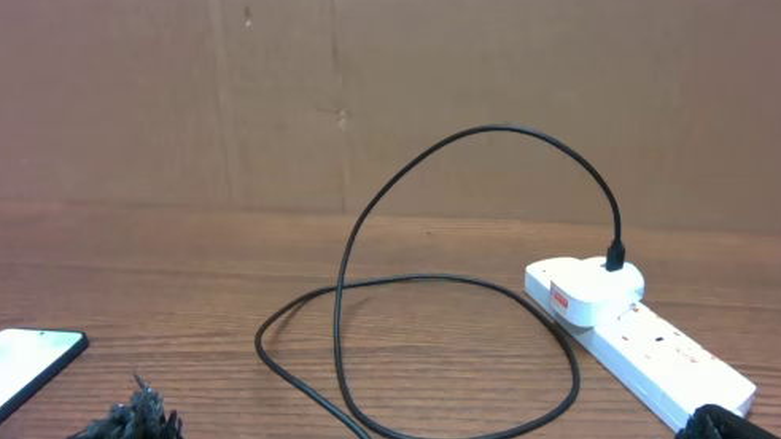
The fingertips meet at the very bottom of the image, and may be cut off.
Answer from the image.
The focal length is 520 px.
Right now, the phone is 416 millimetres from the gripper tips.
